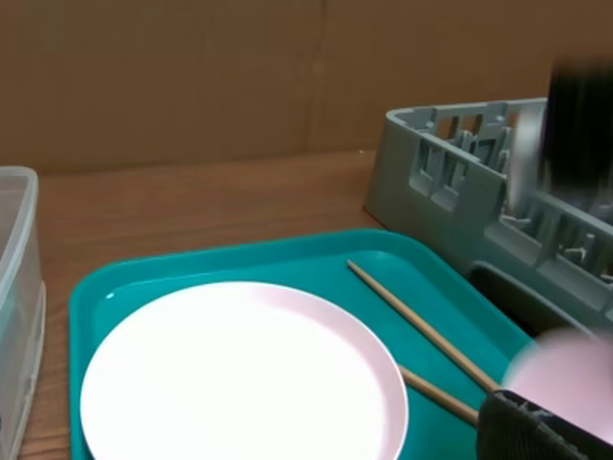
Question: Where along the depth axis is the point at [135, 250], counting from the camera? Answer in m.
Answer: 0.44

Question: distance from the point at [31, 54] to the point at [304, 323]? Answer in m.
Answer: 0.40

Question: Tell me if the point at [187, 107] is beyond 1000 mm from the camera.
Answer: no

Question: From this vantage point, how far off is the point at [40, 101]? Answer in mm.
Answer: 515

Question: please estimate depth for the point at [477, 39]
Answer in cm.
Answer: 69

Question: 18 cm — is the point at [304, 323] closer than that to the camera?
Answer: no

